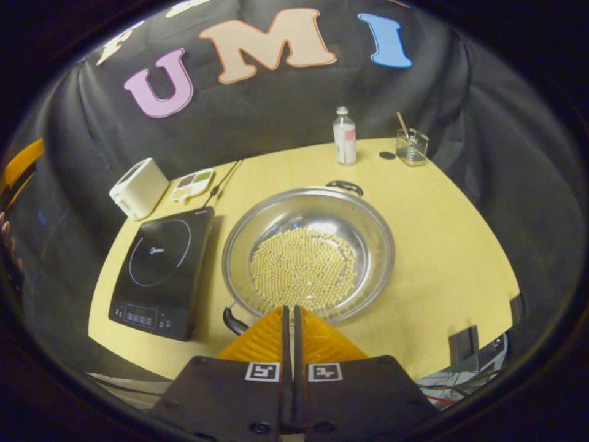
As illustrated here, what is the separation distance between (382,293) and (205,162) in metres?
0.74

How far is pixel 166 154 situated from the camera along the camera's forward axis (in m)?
0.60

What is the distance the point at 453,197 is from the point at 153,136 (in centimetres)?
99.7

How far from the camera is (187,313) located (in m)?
0.26

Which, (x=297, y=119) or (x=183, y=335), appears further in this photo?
(x=297, y=119)

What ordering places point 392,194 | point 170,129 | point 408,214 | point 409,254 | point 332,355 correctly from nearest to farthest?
point 332,355 → point 409,254 → point 408,214 → point 392,194 → point 170,129

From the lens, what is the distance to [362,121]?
23.57 inches

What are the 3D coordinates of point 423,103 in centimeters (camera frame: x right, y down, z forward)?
(49.3, -51.5, 49.7)

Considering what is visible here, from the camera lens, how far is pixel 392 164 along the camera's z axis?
523 mm

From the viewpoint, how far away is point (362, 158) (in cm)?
56.6

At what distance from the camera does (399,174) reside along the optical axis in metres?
0.49

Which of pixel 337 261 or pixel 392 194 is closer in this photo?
pixel 337 261

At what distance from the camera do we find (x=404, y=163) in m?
0.52

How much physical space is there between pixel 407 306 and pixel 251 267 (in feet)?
0.94

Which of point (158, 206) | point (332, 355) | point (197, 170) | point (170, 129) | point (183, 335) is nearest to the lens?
point (332, 355)

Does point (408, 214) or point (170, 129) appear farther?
point (170, 129)

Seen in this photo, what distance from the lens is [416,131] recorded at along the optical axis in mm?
485

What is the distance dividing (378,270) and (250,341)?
0.781ft

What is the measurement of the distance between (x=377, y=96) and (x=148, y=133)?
0.84 m

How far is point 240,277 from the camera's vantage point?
0.32 meters

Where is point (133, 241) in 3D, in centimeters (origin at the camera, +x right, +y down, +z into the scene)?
(-44.2, 6.1, 40.4)

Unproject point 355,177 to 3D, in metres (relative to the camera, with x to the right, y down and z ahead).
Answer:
(0.166, -0.134, 0.504)

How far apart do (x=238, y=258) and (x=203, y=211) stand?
0.18 m
